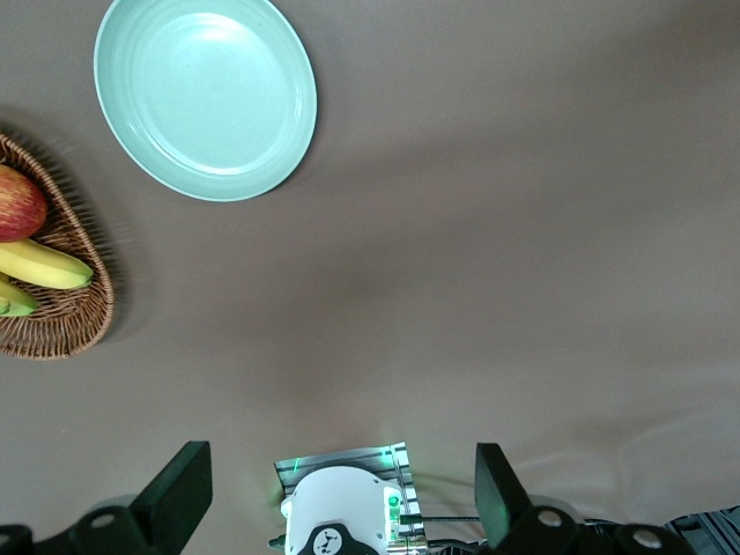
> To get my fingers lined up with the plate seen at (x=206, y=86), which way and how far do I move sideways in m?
left 0.149
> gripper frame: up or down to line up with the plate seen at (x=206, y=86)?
up
